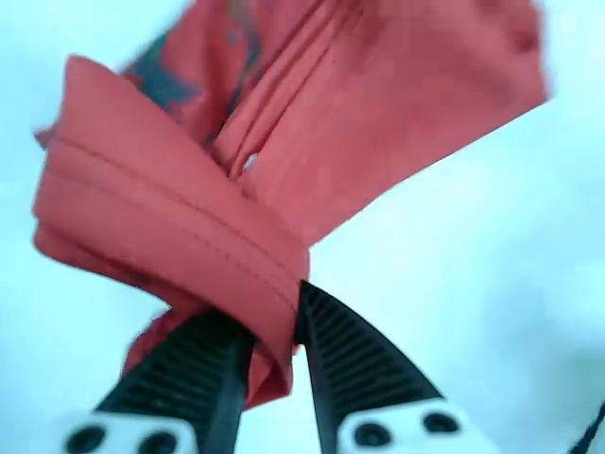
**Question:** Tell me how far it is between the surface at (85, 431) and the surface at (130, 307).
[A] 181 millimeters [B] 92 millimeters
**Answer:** [A] 181 millimeters

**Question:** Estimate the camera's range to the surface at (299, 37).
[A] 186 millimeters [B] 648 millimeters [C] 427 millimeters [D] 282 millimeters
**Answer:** [A] 186 millimeters

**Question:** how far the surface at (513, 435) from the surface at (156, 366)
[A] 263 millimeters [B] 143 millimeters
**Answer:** [A] 263 millimeters

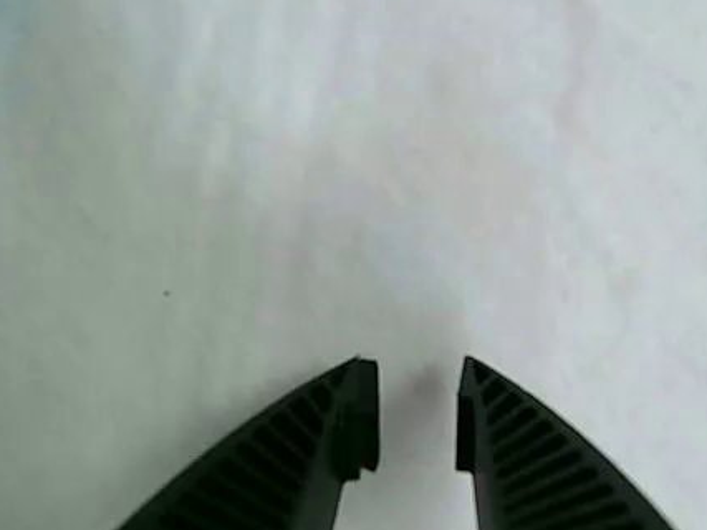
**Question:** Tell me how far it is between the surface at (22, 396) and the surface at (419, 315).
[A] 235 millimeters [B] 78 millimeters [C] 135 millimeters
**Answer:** [B] 78 millimeters

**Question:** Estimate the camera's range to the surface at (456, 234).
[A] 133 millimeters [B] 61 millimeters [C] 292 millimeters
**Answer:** [A] 133 millimeters

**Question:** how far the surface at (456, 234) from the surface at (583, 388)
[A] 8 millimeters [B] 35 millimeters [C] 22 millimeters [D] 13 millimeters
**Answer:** [B] 35 millimeters

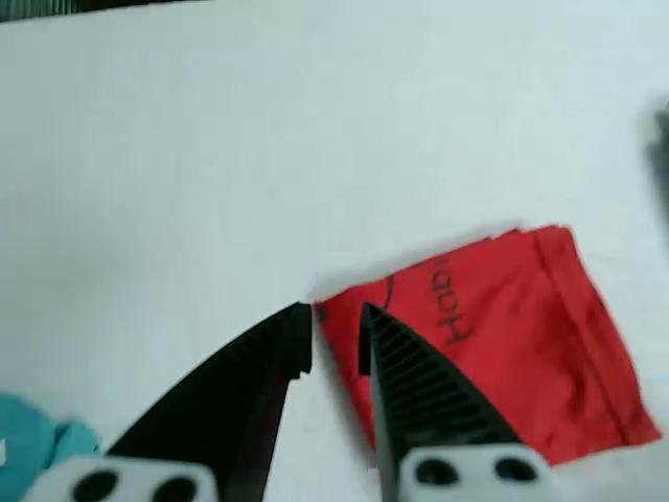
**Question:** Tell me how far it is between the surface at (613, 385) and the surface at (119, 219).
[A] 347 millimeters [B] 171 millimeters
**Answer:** [A] 347 millimeters

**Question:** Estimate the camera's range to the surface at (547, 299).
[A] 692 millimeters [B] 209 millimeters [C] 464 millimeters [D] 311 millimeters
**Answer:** [D] 311 millimeters

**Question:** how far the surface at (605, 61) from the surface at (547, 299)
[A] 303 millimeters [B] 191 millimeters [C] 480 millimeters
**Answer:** [B] 191 millimeters

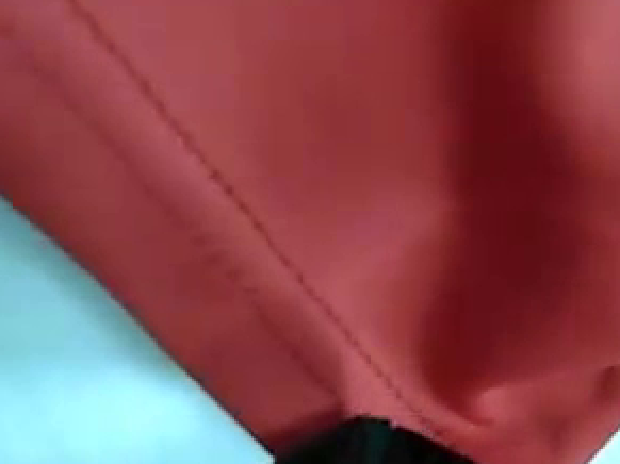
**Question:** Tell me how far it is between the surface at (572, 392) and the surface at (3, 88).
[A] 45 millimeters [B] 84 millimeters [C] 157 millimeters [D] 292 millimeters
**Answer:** [B] 84 millimeters

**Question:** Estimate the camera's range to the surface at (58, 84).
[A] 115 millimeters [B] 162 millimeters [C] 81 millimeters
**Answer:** [A] 115 millimeters

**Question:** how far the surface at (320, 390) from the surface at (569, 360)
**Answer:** 34 millimeters.

